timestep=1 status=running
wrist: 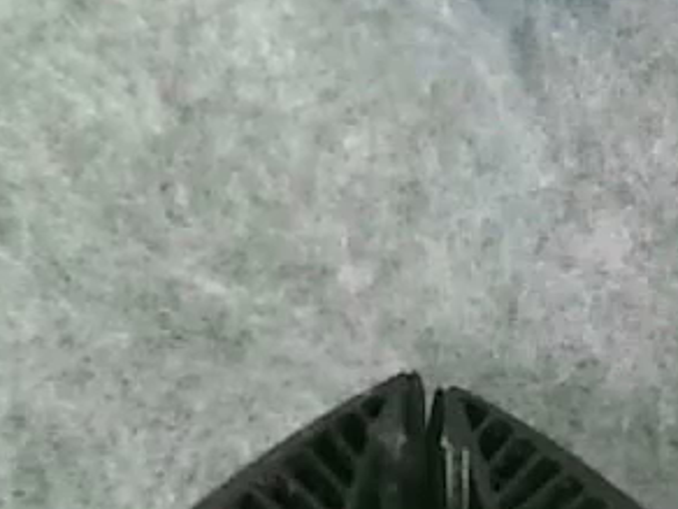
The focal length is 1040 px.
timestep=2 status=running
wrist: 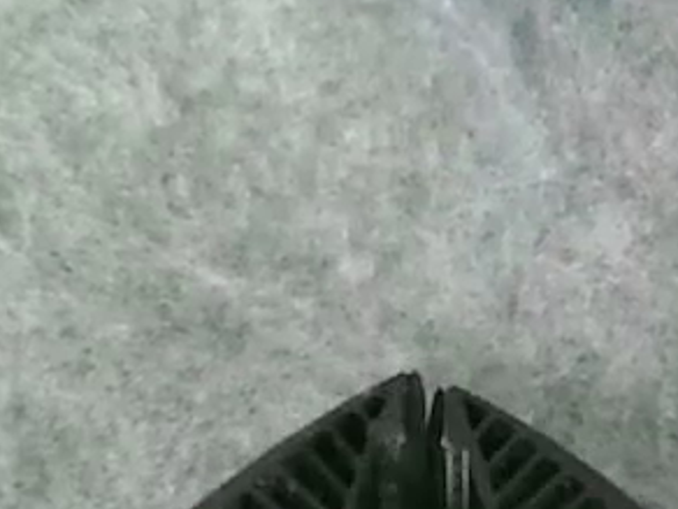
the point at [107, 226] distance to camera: 13.4cm
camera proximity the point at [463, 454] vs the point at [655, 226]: the point at [463, 454]
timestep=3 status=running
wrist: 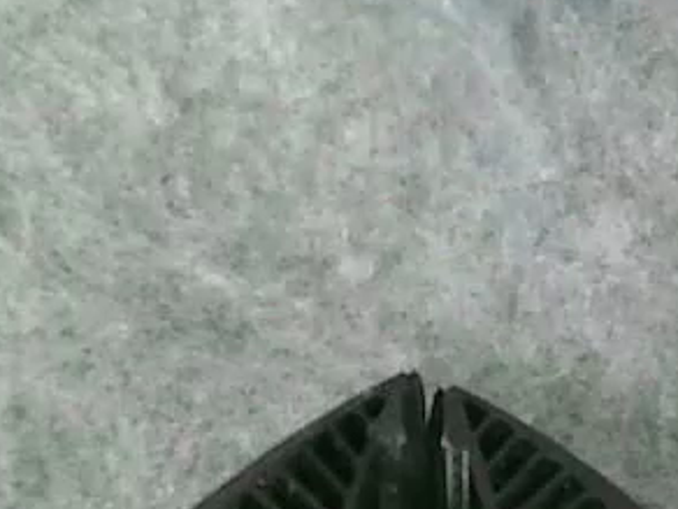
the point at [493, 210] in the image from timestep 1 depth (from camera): 13.5cm
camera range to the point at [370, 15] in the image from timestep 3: 13.6cm
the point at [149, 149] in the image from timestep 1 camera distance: 13.4cm
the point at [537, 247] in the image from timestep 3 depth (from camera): 13.5cm
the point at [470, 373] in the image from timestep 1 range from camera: 13.4cm
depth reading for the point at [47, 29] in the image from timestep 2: 13.5cm
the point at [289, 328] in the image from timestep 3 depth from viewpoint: 13.4cm
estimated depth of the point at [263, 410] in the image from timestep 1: 13.4cm
